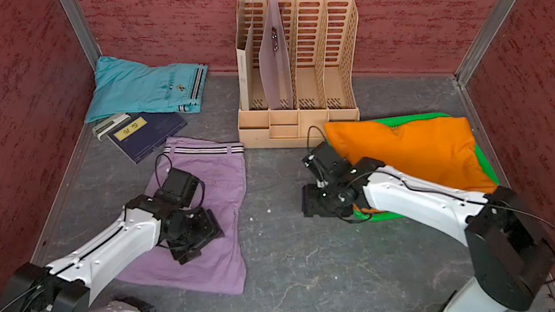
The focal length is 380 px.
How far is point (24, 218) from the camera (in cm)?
87.4
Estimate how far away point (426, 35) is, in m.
1.154
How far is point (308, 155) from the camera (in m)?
0.718
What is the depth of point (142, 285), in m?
0.820
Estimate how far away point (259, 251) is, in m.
0.877
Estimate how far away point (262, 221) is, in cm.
92.7
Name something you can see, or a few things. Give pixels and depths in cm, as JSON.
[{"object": "folded teal shirt", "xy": [121, 87], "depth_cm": 115.5}, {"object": "lilac paper folder", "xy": [276, 87], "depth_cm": 119.1}, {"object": "cardboard sheet in organizer", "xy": [245, 58], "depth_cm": 87.3}]
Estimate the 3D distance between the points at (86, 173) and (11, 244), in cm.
23.5
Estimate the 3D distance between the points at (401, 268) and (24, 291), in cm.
74.5
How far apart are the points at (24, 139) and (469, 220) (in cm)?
90.9
